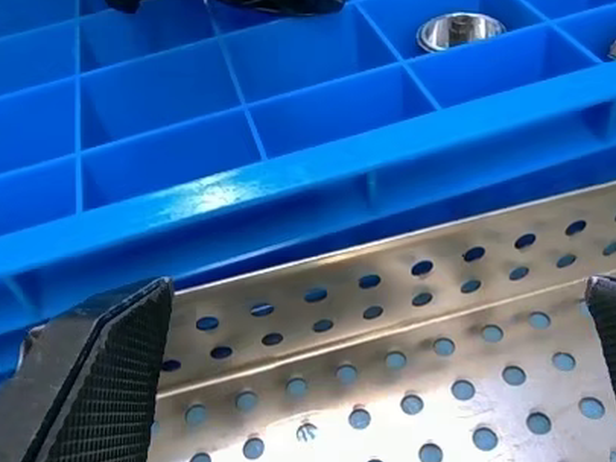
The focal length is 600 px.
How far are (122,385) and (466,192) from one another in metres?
0.11

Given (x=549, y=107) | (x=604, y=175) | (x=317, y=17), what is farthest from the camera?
(x=317, y=17)

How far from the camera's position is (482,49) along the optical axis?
20.8 centimetres

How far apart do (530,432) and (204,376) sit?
8.8cm

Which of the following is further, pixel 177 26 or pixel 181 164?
pixel 177 26

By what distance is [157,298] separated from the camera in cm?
9.3

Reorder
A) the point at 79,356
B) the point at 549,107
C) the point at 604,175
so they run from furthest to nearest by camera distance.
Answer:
1. the point at 604,175
2. the point at 549,107
3. the point at 79,356

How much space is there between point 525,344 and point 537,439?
0.03 meters

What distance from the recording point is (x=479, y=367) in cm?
16.6

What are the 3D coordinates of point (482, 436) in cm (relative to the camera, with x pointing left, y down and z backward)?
(-4.5, 5.3, -15.3)

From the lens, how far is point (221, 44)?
0.760ft

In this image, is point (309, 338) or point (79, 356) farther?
point (309, 338)

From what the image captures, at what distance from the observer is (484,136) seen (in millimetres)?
147

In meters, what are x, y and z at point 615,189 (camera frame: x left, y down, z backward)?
(-0.080, -0.011, -0.155)

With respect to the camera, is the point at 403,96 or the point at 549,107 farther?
the point at 403,96

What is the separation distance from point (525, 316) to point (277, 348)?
0.240ft

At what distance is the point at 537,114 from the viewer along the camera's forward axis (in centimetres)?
14.9

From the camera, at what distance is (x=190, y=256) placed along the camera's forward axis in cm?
15.0

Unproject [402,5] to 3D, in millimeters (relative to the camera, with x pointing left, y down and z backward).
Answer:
(-39, -93, -246)

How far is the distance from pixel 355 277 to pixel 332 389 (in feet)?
0.11

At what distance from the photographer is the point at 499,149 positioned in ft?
0.52

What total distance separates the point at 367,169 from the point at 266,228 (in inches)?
1.18

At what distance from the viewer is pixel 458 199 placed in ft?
0.55
